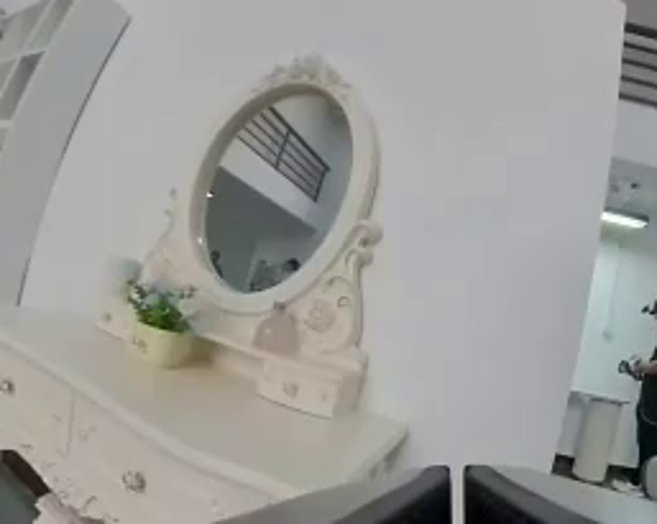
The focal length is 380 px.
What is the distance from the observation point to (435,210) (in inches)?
34.35

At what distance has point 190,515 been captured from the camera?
1.578ft

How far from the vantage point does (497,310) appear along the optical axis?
0.773 meters

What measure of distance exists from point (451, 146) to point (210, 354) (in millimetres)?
772

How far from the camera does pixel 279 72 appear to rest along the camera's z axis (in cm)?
106.1

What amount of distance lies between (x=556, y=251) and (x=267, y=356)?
25.70 inches

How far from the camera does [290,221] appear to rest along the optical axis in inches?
39.96

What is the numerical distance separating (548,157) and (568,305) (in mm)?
363

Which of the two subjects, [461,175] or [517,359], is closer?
[517,359]

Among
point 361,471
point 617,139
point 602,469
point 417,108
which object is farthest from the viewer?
point 602,469

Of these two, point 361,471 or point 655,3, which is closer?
point 361,471

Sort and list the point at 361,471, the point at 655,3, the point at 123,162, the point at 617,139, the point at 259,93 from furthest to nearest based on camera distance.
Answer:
the point at 655,3 > the point at 617,139 > the point at 123,162 > the point at 259,93 > the point at 361,471

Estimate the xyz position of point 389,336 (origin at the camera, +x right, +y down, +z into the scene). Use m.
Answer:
(0.133, 0.168, 0.857)

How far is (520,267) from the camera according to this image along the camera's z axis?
77.1 centimetres

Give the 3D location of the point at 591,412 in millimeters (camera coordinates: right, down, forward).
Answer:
(2170, 1326, 2613)

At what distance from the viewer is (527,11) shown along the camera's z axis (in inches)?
34.99

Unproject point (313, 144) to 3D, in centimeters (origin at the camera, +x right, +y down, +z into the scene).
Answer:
(-4.8, -31.2, 104.1)

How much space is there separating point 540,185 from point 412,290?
39.0 centimetres

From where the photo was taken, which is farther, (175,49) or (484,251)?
(175,49)

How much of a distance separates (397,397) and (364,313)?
0.207 metres

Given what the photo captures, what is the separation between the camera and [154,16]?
4.927 ft

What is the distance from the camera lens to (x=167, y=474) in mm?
503

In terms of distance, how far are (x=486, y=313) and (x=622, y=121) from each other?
233.4 cm
